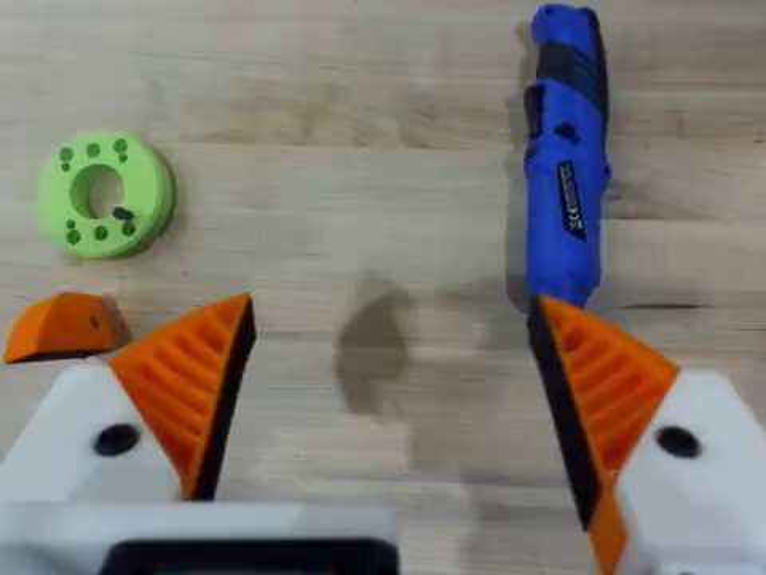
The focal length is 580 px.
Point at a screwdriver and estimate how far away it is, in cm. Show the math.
Position in the image: (565, 152)
Endpoints: (525, 154), (607, 154)
Apparent span = 607 - 525 = 82 px
True span ≈ 5.1 cm
Distance = focal length · true span / apparent span = 580 · 5.1 / 82 = 36.1 cm
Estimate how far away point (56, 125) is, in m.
0.422
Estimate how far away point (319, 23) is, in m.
0.421
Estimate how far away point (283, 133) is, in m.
0.415
